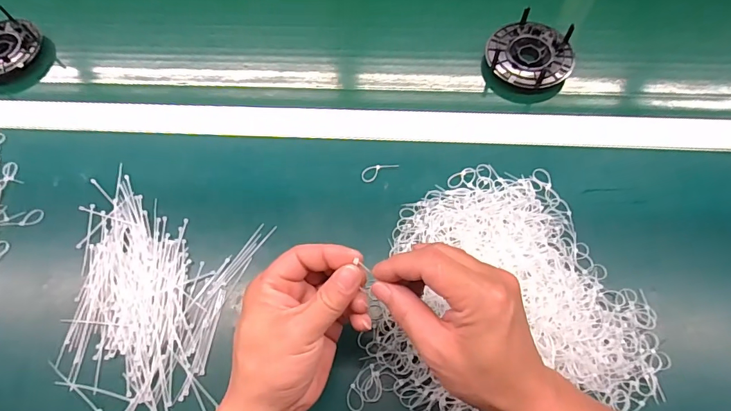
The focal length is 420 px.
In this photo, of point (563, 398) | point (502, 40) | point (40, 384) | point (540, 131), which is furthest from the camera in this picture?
point (540, 131)

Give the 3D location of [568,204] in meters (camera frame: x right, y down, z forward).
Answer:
(0.211, -0.001, 0.438)

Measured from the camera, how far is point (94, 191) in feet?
1.554

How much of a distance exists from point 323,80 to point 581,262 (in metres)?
0.357

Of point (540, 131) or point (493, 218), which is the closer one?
point (493, 218)

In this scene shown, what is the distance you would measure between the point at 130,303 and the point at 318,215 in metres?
0.203

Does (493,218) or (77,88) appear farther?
(77,88)

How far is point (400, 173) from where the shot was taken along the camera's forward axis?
462mm

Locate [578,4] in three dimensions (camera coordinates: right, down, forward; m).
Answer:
(0.413, -0.390, 0.820)

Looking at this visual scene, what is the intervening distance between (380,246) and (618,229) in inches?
9.53

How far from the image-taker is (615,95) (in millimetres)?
480

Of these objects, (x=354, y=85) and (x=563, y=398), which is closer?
(x=563, y=398)

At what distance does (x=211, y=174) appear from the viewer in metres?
0.476

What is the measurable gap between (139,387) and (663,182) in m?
0.554

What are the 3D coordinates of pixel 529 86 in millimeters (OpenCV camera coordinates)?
(191, -139, 493)

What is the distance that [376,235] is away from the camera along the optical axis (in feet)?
1.436

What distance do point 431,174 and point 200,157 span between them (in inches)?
10.45

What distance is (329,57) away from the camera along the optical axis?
1.776 ft

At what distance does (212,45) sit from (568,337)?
0.536 meters

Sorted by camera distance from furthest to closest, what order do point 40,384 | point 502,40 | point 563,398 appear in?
point 502,40, point 40,384, point 563,398

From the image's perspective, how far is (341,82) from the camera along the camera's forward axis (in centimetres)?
52.6

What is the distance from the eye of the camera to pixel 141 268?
0.429 meters

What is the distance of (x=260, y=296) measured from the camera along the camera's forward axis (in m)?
0.297
